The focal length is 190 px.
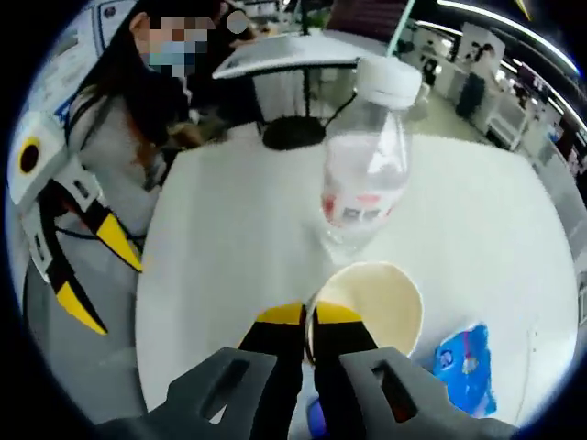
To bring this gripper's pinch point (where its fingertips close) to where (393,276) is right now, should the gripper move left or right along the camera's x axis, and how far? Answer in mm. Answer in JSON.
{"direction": "right", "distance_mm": 41}

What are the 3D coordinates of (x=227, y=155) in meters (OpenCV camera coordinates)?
(-0.122, -0.097, 0.291)

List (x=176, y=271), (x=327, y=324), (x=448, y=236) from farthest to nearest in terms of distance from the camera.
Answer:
(x=448, y=236) → (x=176, y=271) → (x=327, y=324)

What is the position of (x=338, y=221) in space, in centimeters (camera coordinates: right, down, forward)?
(2.6, 0.5, 13.7)

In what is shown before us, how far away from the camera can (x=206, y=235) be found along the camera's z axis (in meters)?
0.212

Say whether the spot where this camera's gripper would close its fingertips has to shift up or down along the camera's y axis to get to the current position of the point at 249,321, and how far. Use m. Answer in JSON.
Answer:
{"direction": "down", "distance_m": 0.046}

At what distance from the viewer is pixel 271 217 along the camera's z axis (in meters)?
0.224

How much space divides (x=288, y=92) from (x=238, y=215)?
1539 millimetres

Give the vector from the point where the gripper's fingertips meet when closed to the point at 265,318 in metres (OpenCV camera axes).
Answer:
(-0.029, -0.007, -0.047)

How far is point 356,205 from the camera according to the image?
11.7cm

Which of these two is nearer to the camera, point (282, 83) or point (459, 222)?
point (459, 222)

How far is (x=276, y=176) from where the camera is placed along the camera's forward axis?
26.0 cm

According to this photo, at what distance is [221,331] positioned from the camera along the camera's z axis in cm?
15.3

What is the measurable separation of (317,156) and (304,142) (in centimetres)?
3.2

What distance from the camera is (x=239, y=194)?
0.801 feet

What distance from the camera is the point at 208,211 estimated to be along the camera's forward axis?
231mm

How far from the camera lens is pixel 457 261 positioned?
0.185 m

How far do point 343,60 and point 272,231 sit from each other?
242 mm

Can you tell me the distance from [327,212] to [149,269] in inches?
9.02

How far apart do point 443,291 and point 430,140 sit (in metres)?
0.308

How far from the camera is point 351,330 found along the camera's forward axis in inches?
2.77

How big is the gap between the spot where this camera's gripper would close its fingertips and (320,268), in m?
0.064

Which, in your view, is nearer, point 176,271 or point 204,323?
point 204,323

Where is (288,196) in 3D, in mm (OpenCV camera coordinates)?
(-18, -23, 241)

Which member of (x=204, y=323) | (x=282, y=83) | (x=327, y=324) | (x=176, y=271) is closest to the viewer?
(x=327, y=324)

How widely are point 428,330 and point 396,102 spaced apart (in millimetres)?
208

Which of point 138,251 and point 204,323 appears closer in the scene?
point 204,323
